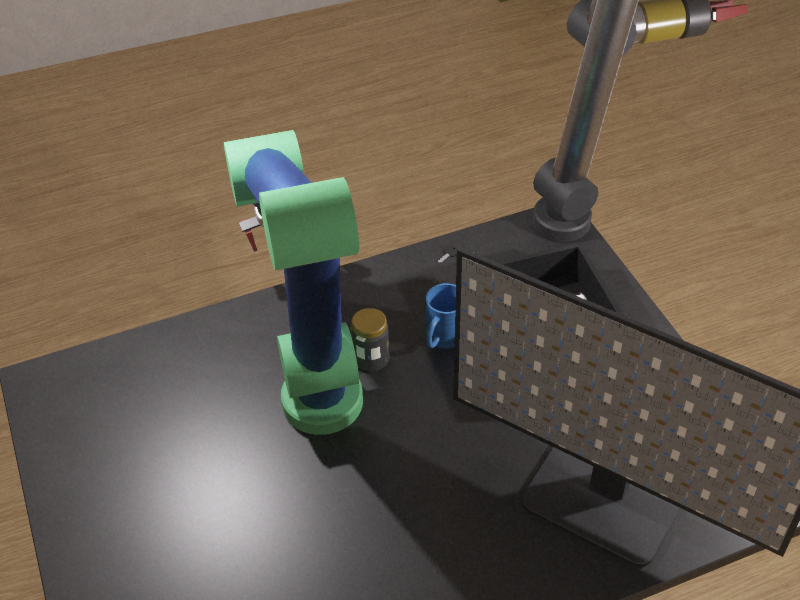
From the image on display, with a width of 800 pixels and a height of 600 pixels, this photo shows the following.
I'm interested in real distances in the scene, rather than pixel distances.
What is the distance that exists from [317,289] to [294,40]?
2.798 meters

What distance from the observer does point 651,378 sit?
1.478 m

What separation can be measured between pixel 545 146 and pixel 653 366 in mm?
2311

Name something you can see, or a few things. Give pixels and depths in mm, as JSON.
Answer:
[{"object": "jar", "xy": [370, 339], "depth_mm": 1850}]

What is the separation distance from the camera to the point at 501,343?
1.611 metres

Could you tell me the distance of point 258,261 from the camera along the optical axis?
10.968ft

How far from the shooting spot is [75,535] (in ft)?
5.589

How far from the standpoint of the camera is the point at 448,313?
73.98 inches

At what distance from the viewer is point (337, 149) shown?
145.60 inches

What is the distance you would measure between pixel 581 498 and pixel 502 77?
249.8 centimetres

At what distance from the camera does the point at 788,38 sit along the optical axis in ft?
13.402

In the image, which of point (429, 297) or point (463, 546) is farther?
point (429, 297)

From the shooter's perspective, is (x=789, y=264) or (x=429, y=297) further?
(x=789, y=264)

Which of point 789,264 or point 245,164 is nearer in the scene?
point 245,164

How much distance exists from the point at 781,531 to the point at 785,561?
1189 millimetres

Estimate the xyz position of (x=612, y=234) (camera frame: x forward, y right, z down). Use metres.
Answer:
(3.392, 0.654, -0.202)

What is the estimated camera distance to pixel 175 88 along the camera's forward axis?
3950mm

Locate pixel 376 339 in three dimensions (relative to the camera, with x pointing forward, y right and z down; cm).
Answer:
(185.2, -4.0, 6.6)
